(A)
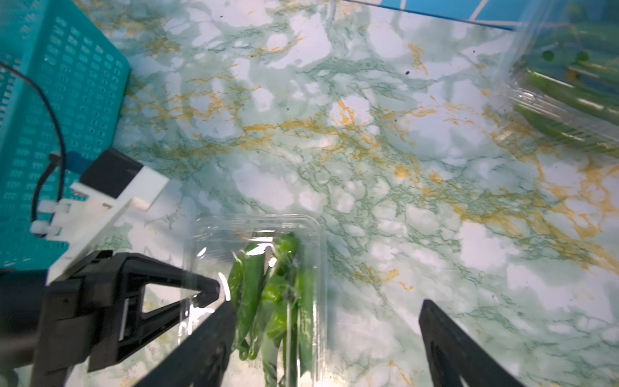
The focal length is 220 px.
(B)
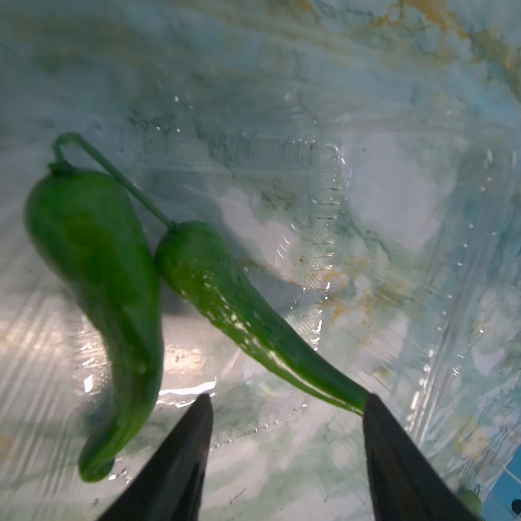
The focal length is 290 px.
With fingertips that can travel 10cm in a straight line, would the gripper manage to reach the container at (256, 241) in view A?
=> no
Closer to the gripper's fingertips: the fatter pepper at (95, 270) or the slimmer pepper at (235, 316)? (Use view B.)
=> slimmer pepper
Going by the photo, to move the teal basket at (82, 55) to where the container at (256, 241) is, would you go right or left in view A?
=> right
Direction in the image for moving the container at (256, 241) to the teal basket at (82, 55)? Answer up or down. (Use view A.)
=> up
